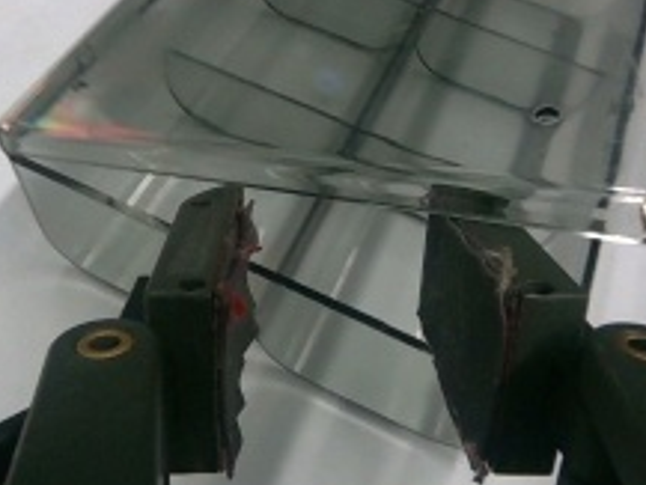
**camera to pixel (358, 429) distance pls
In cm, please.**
16

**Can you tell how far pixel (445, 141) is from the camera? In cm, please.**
21

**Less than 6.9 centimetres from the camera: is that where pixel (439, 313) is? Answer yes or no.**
no

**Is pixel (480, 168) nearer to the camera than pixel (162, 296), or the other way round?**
pixel (162, 296)

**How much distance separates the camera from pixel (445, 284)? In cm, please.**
10

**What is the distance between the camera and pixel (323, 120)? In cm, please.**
21

